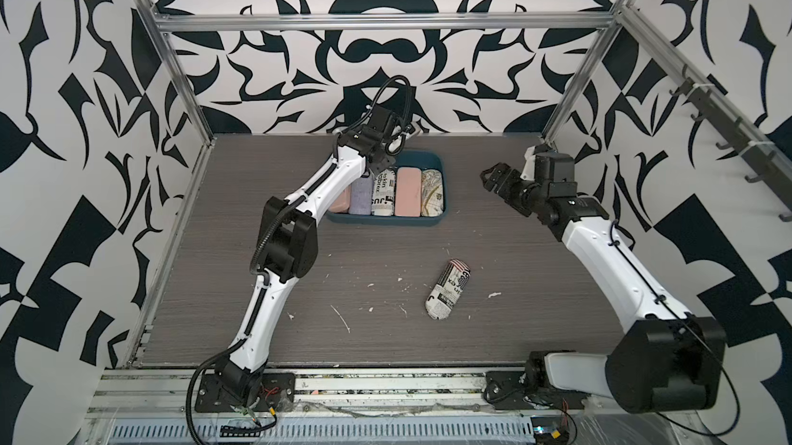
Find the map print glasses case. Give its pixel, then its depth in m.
(432, 183), 1.015 m
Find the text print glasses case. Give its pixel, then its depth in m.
(382, 198), 0.984 m
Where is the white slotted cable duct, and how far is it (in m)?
(360, 429), 0.718 m
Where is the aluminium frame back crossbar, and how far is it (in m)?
(161, 21), 0.931 m
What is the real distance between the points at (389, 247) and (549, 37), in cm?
73.1
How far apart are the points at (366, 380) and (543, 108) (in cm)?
98.6
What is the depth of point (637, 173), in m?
0.884
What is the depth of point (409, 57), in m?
1.052
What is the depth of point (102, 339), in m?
0.775
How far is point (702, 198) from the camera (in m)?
0.724
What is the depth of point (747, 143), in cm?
60.3
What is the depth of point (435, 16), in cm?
96.5
